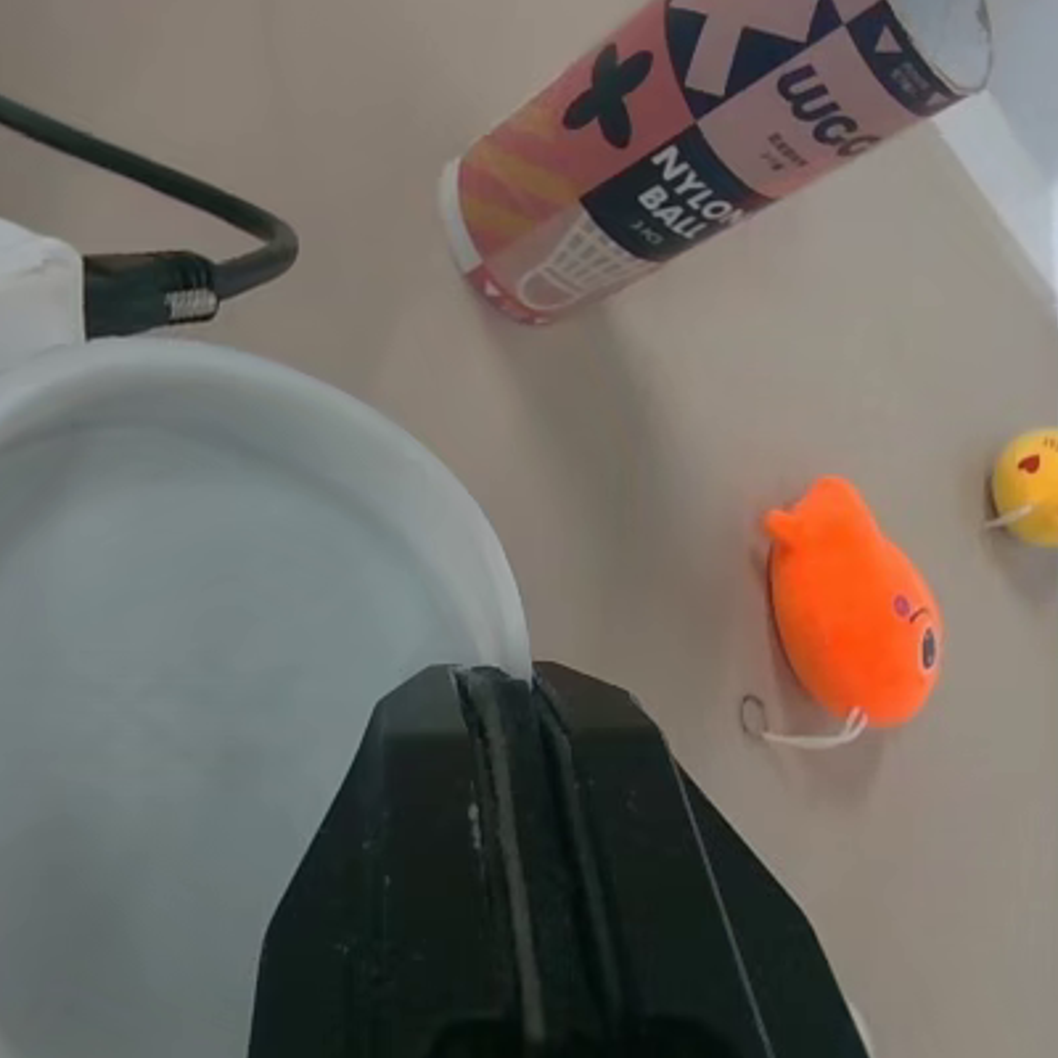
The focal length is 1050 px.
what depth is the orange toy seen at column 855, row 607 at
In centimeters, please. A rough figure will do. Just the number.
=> 39
